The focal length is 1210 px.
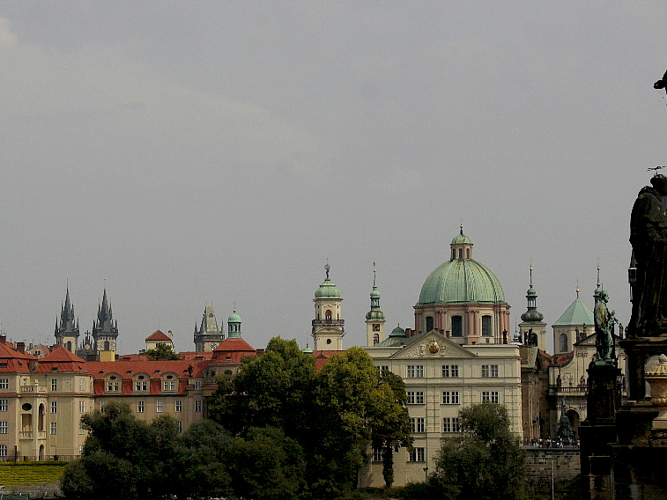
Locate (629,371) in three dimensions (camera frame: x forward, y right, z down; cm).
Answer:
(1689, 414, 171)

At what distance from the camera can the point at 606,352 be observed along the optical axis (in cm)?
2528

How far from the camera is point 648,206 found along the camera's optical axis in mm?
14891

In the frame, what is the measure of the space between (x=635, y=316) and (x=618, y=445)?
357 cm

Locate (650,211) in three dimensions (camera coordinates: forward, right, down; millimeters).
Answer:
(14811, 3876, -467)

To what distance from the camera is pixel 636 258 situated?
49.5 feet

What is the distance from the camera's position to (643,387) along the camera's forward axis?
1601 centimetres

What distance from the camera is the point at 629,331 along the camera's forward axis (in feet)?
53.8

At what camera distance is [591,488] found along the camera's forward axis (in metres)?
19.7

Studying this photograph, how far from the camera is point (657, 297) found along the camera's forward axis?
14.9m

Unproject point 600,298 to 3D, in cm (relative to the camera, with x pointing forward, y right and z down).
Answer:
(2762, 610, 112)

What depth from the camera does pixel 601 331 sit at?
26.0 meters

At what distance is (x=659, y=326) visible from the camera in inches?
590
